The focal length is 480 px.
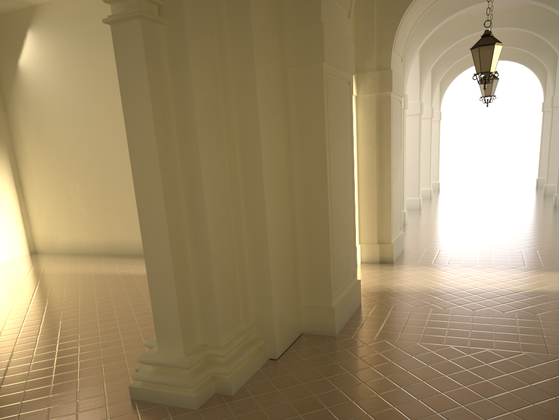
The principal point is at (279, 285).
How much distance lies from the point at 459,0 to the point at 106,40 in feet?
31.6

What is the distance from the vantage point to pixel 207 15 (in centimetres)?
489

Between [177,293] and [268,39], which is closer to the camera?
[177,293]

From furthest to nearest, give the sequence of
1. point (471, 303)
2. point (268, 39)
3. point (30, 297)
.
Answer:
point (30, 297) > point (471, 303) > point (268, 39)

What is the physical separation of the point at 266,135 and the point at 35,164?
11.3 metres

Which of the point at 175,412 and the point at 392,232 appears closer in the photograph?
the point at 175,412

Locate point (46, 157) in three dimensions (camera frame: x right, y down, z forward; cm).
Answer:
(-677, -375, 1390)

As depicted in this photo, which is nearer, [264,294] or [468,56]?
[264,294]

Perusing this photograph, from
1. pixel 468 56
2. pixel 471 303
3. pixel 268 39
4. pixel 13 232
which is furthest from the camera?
pixel 468 56

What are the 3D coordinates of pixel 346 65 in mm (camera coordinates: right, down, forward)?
(943, -3085, 6684)

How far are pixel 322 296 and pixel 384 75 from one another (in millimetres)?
5570

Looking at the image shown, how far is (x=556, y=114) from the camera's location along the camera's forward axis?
64.0ft

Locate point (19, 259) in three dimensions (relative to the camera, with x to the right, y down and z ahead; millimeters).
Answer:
(-7750, -800, 14242)

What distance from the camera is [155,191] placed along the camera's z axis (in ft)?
15.7

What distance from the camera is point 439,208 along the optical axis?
1876 cm

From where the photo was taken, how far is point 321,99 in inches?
236

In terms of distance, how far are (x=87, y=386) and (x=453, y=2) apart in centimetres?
1391

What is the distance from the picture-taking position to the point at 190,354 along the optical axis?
5.27 metres

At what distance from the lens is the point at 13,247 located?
14.5 m

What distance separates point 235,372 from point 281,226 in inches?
75.7

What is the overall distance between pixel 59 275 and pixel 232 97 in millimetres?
8230

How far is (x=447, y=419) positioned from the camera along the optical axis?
456cm

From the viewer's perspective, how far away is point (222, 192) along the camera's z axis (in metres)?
5.33
